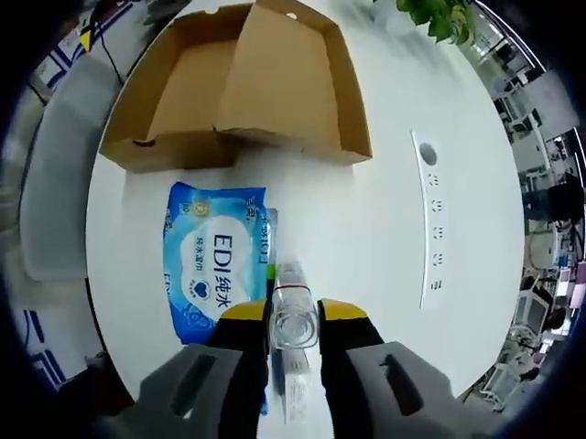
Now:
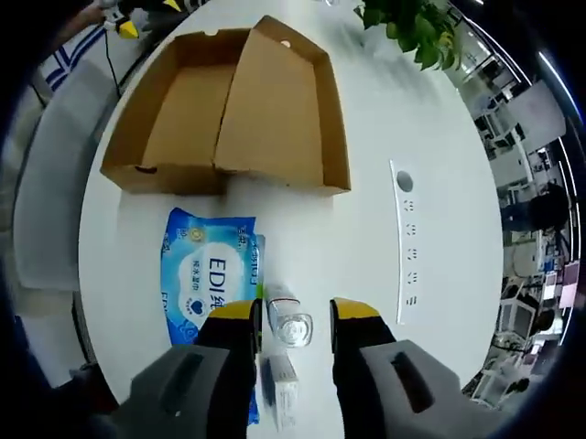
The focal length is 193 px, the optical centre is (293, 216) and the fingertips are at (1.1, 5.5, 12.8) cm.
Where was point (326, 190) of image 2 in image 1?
[345, 157]
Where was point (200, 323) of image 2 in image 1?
[205, 309]
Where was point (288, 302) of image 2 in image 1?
[296, 289]
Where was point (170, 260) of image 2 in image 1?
[173, 238]
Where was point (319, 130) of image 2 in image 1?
[333, 96]
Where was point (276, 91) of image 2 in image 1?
[283, 57]
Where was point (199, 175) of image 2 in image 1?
[203, 145]
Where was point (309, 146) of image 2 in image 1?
[323, 112]
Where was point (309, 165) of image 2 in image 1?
[323, 127]
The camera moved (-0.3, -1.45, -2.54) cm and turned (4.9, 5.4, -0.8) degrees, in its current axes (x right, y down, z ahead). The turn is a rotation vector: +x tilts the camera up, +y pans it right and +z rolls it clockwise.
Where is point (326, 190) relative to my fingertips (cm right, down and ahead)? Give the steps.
In image 1: (345, 157)
Lens distortion: too large to triangulate
Estimated depth ≈ 23.5 cm
Right of the camera = (x - centre x) * depth / focal length = (326 - 293) * 23.5 / 193 = 4.0 cm
Down from the camera = (y - centre y) * depth / focal length = (190 - 216) * 23.5 / 193 = -3.2 cm
From the fingertips = (right, down, depth) - fingertips = (4.0, -3.2, 23.5) - (1.1, 5.5, 12.8) = (2.9, -8.7, 10.7) cm
Between the fingers? no
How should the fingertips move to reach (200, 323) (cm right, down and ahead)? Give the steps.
In image 1: (205, 309)
Lens distortion: too large to triangulate
Estimated depth ≈ 17.4 cm
Right of the camera ≈ -10.5 cm
Down from the camera ≈ 12.1 cm
From the fingertips = (right, down, depth) - fingertips = (-10.5, 12.1, 17.4) - (1.1, 5.5, 12.8) = (-11.6, 6.6, 4.6) cm
Between the fingers? no
